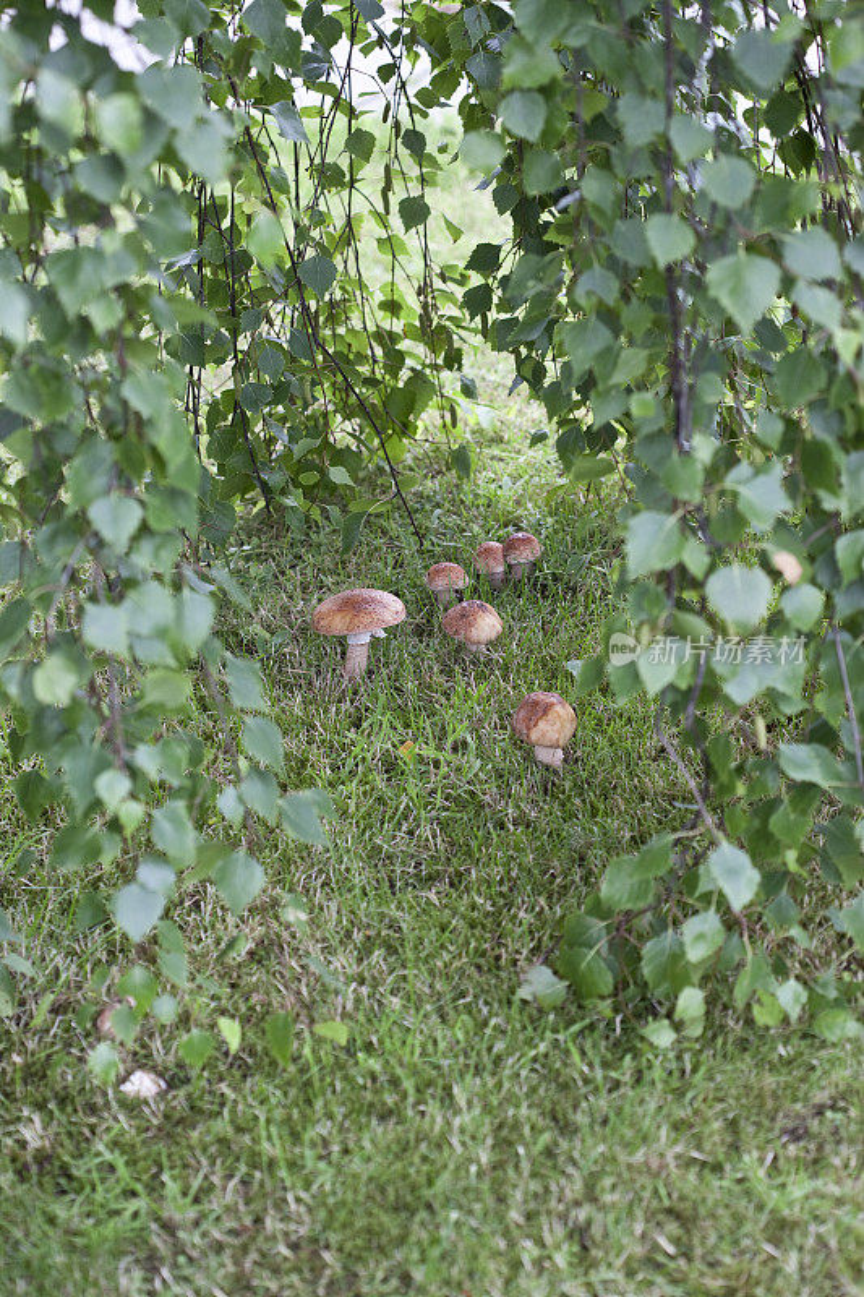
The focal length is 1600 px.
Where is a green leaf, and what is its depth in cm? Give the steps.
Location: (744, 286)
Edge pixels: (730, 256), (759, 318)
Size in pixels = √((759 - 730)² + (318 - 256)²) = 68 px
Actual size ≈ 5.3 cm
Depth = focal length × actual size / size in pixels = 1600 × 5.3 / 68 = 124.7 cm
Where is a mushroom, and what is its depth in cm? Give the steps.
Location: (357, 623)
Edge pixels: (342, 673), (386, 592)
Size in pixels = √((386 - 342)² + (673 - 592)²) = 92 px
Actual size ≈ 11.2 cm
Depth = focal length × actual size / size in pixels = 1600 × 11.2 / 92 = 194.8 cm
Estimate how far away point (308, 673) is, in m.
2.052
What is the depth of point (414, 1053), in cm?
151.7
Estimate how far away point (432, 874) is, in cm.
174.1
